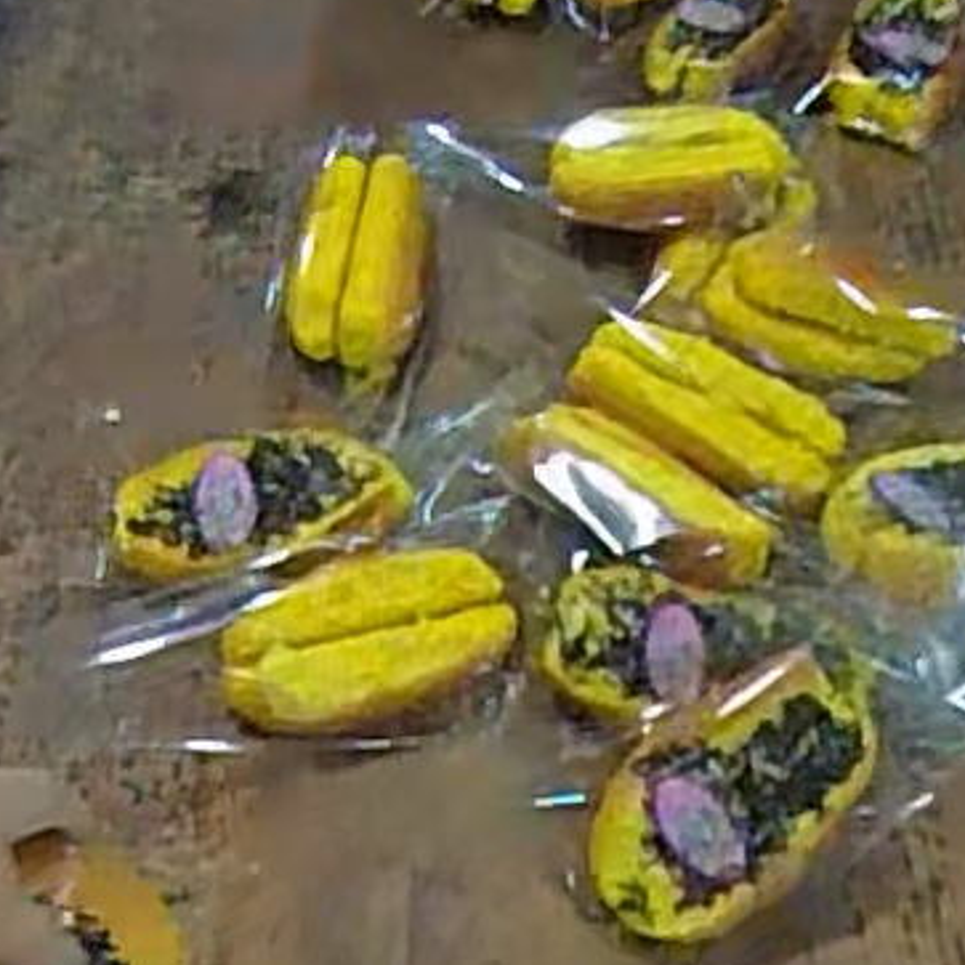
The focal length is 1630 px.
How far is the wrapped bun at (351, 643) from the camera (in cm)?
68.2
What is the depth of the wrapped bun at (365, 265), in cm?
82.9
